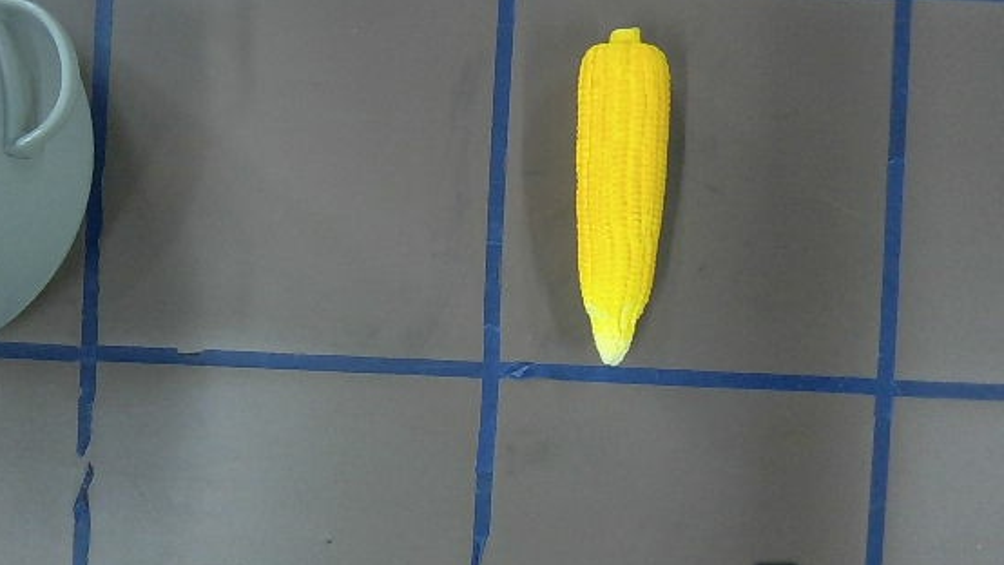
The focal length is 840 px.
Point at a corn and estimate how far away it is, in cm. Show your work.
Pixel: (624, 84)
Edges: (615, 363), (626, 30)
Size in the image = sqrt((626 - 615)^2 + (363 - 30)^2) = 333 px
Real size: about 18.9 cm
Distance from the camera = focal length * real size / size in the image = 840 * 18.9 / 333 = 47.7 cm
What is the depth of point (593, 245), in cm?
47.2
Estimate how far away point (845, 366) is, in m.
0.51
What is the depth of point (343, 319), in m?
0.51
